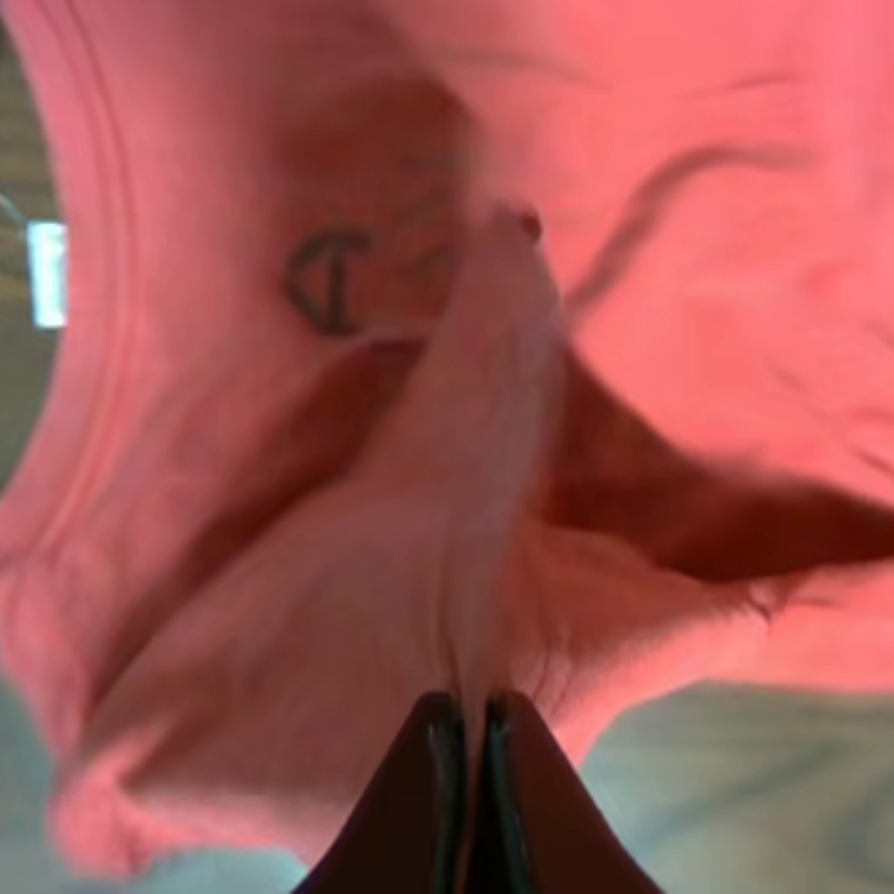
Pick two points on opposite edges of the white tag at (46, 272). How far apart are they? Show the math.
Physical span ≈ 3.4 cm
Edge pixels: (45, 221), (49, 328)
Apparent span = √((49 − 45)² + (328 − 221)²) = 107 px
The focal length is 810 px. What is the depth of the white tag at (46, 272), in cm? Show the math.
Depth = focal length × physical span ÷ apparent span = 810 × 3.4 ÷ 107 = 25.7 cm
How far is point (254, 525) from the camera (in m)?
0.27
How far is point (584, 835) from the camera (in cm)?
6.2
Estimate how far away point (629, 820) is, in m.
0.31
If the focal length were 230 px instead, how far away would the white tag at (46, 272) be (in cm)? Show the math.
Depth = focal length × physical span ÷ apparent span = 230 × 3.4 ÷ 107 = 7.3 cm
